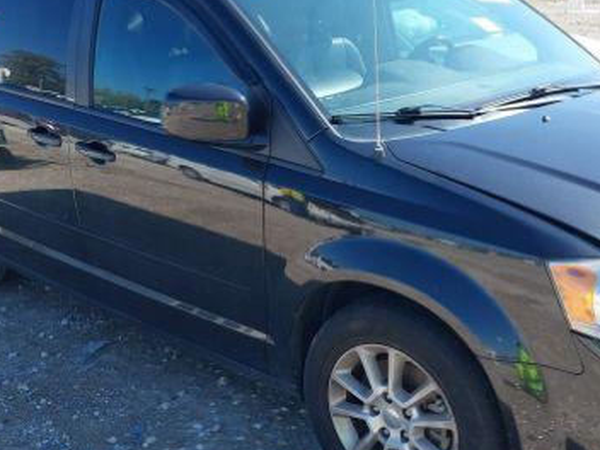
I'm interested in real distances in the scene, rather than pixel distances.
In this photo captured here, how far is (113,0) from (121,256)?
1.11 m

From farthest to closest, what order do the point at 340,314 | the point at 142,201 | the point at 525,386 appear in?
1. the point at 142,201
2. the point at 340,314
3. the point at 525,386

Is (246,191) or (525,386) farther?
(246,191)

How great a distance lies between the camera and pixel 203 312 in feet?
11.8

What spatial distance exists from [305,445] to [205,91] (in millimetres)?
1488

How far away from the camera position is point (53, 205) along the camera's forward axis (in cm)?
426

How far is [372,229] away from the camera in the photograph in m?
2.83

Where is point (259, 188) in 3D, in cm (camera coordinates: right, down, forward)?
(-14, -13, 318)

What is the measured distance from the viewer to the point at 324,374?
10.2 feet

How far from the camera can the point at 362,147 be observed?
9.70ft

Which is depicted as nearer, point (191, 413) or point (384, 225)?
point (384, 225)

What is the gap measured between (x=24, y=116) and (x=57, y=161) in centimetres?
34

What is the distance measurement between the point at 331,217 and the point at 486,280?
24.0 inches

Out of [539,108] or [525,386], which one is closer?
[525,386]

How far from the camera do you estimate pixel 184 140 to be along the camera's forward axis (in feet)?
11.2

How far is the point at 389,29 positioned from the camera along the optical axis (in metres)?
3.69

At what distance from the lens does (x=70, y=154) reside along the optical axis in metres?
4.01

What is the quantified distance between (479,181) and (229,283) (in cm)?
117

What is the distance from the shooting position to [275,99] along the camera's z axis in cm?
314

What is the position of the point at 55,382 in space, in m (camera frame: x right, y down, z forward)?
(-1.18, 0.76, 4.25)

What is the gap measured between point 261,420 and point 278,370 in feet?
1.66

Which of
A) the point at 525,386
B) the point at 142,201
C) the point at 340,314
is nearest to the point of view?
the point at 525,386

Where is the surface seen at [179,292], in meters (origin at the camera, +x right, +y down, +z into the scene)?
(-0.50, 0.28, 3.67)
